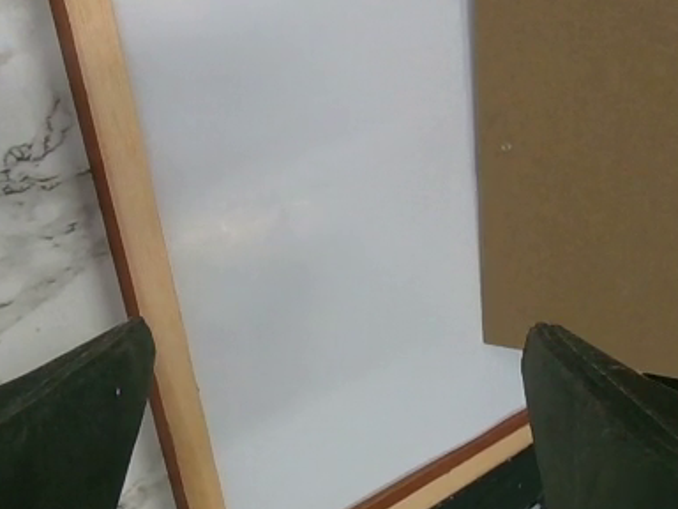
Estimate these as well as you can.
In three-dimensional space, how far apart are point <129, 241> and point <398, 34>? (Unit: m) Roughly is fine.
0.15 m

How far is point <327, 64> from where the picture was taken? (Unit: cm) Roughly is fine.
29 cm

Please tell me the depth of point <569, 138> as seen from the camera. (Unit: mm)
300 mm

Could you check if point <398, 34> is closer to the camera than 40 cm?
Yes

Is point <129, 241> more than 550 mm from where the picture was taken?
No

